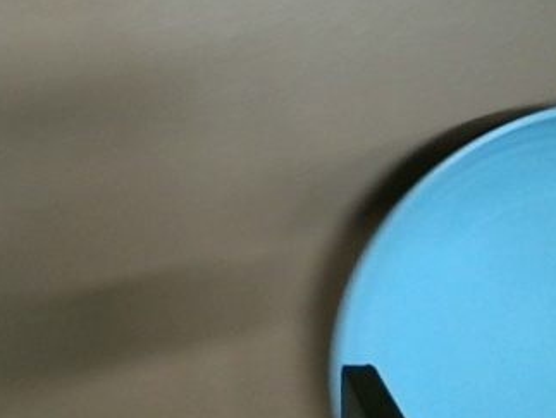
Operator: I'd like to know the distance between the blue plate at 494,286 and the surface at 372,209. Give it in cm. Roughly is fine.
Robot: 6
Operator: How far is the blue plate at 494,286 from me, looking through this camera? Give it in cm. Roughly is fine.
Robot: 29
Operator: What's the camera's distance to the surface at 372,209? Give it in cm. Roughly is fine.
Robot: 27
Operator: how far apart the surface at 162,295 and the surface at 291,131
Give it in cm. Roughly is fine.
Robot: 8
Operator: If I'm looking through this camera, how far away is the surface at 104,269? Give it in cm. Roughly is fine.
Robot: 26
